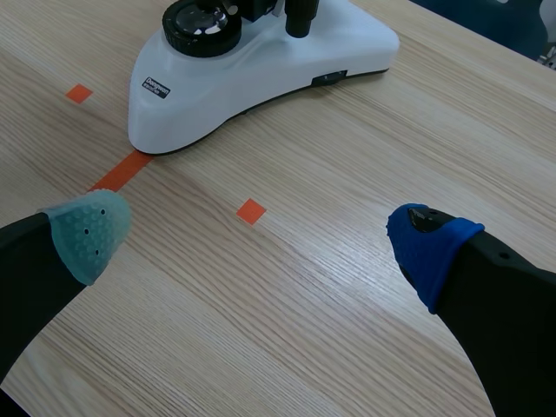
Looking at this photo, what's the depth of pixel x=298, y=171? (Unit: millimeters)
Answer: It's 323 millimeters away.
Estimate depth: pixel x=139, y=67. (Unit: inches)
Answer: Depth: 11.3 inches.
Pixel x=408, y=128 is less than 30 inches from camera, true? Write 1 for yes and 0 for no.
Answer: 1
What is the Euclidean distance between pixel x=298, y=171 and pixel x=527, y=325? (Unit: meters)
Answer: Somewhere around 0.265 meters.
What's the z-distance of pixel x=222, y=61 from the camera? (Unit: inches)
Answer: Maybe 11.0 inches.
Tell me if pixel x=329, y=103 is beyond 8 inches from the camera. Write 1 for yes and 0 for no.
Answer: 1
